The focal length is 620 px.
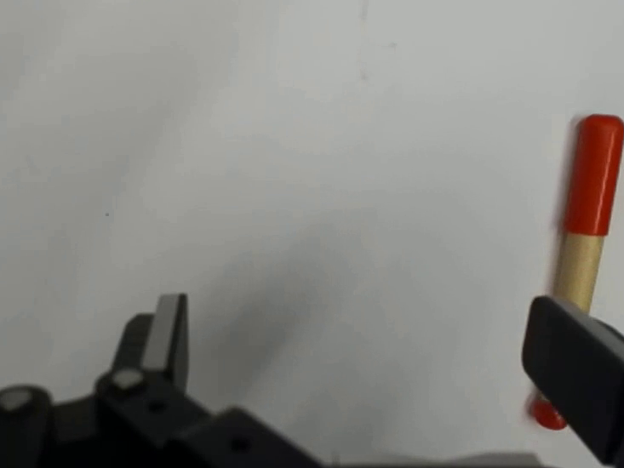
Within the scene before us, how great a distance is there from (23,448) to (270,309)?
16.8cm

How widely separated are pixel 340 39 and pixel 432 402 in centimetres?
15.8

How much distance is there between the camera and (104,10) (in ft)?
0.742

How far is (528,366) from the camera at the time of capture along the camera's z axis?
6.66 inches

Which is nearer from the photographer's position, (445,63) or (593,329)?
(593,329)

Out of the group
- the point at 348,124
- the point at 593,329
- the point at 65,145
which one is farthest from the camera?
the point at 348,124

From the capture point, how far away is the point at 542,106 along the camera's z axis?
0.271 meters

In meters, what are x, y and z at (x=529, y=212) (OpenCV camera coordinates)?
(0.090, -0.009, 0.276)

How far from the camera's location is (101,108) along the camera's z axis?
0.757ft

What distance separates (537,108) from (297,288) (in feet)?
0.404

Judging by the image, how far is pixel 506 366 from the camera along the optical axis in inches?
11.18

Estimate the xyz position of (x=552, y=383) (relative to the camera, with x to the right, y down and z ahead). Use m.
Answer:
(0.057, 0.036, 0.157)

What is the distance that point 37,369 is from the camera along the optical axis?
0.783ft

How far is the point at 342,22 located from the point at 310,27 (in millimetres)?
13

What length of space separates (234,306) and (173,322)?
11.8 centimetres

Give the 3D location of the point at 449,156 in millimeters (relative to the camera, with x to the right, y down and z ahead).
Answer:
(56, -31, 265)

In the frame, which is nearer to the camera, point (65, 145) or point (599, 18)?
point (65, 145)

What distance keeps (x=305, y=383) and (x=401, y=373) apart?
0.042m

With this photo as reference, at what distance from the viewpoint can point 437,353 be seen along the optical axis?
0.276 meters

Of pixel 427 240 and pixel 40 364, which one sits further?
pixel 427 240

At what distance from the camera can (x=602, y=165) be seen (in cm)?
26.4

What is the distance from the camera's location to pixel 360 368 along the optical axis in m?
0.270

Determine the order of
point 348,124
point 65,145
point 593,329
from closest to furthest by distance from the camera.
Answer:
point 593,329 → point 65,145 → point 348,124
